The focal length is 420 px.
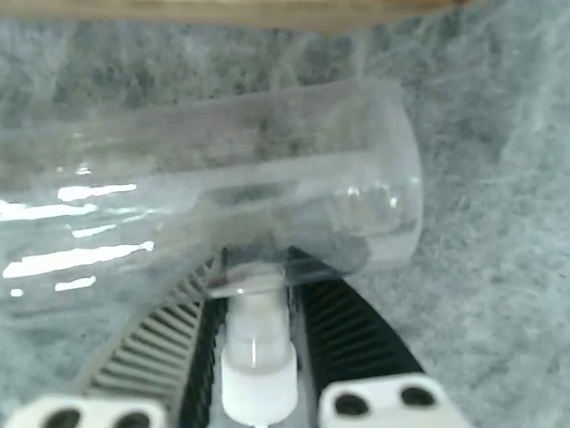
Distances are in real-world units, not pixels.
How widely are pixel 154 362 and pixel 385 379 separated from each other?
0.199ft

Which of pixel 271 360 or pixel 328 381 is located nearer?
pixel 328 381

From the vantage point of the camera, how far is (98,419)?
0.088 meters

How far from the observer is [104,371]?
10.6 centimetres

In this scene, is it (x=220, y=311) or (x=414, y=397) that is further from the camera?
(x=220, y=311)

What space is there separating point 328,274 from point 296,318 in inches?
0.71

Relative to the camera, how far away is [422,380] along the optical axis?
0.102m

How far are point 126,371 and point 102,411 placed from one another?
0.056ft

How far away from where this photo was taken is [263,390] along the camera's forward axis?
0.495 ft

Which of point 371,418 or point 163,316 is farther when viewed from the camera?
point 163,316

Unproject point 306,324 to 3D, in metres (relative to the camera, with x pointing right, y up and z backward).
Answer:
(0.006, -0.034, -0.128)

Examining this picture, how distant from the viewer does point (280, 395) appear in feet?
0.500

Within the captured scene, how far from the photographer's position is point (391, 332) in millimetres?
121

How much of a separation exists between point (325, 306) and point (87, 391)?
0.071 meters

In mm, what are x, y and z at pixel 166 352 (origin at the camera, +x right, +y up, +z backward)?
(-33, -39, -116)

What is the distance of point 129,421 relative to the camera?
0.091m

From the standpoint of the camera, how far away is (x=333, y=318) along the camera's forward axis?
129mm

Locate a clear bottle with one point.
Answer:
(220, 192)
